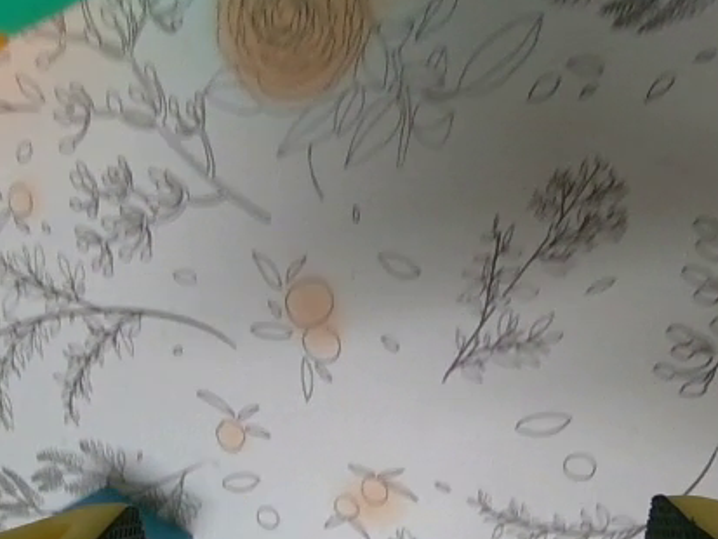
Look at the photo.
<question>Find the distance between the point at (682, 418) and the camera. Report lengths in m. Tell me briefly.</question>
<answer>The point at (682, 418) is at a depth of 0.129 m.</answer>
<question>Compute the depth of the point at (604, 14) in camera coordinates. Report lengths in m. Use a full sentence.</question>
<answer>The estimated depth of the point at (604, 14) from the camera is 0.126 m.</answer>
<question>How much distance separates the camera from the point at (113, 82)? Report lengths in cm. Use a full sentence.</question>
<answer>From where the picture was taken, the point at (113, 82) is about 17.5 cm away.</answer>
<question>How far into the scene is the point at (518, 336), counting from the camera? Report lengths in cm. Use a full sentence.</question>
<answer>Looking through the camera, the point at (518, 336) is about 14.0 cm away.</answer>
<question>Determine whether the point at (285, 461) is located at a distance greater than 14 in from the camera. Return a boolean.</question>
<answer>false</answer>
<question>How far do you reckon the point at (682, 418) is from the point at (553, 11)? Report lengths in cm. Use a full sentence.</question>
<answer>The segment joining the point at (682, 418) and the point at (553, 11) has a length of 8.3 cm.</answer>
